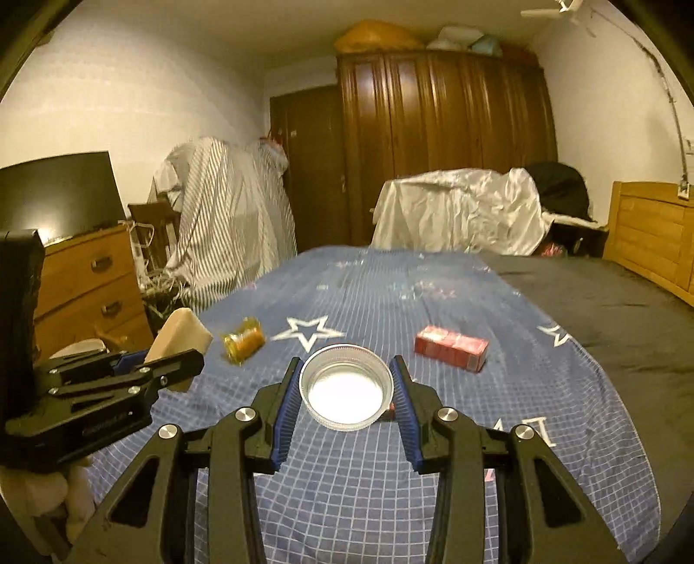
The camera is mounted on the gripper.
**Question:** Tell me the distance from the camera to the point at (267, 356). [metres] Answer in a sentence.
**Answer:** The range from the camera to the point at (267, 356) is 0.466 m.

**Question:** Which has the larger distance to the camera, the point at (325, 191) or the point at (348, 447)? Answer in a sentence.
**Answer:** Between the point at (325, 191) and the point at (348, 447), the more distant from the lens is the point at (325, 191).

**Question:** Of the two, the point at (269, 303) and the point at (393, 109), which is closest to the camera? Answer in a sentence.
**Answer:** In this photo, of the point at (269, 303) and the point at (393, 109), the one closer to the camera is the point at (269, 303).

**Question:** Please report the distance between the lens and the point at (503, 447). [metres] Answer in a sentence.
**Answer:** The distance between the lens and the point at (503, 447) is 0.063 m.

**Question:** What's the spatial distance between the point at (267, 356) and the point at (138, 184) (metres)? Answer in a sentence.
**Answer:** Going straight from the point at (267, 356) to the point at (138, 184) covers 1.522 m.

**Question:** the depth at the point at (138, 184) (metres)? Answer in a sentence.
**Answer:** The point at (138, 184) appears at a camera distance of 1.133 m.

